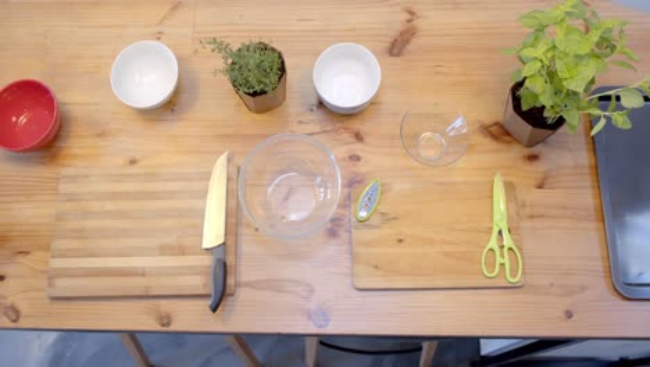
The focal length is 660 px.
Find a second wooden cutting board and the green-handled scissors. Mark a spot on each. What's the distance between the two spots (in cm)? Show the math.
Second wooden cutting board: pixel (135, 232), depth: about 134.1 cm
Green-handled scissors: pixel (497, 234), depth: about 131.4 cm
Offset across the image: about 72.6 cm
Depth offset = 134.1 - 131.4 = 2.7 cm
Distance = sqrt(offset across the image^2 + depth offset^2) = sqrt(72.6^2 + 2.7^2) = 72.7 cm
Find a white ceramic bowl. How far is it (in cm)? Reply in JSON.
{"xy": [346, 78], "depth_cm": 142.8}
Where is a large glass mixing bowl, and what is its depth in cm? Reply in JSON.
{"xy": [289, 185], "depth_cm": 140.3}
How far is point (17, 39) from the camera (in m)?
1.496
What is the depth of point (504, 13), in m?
1.468
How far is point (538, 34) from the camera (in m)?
1.203
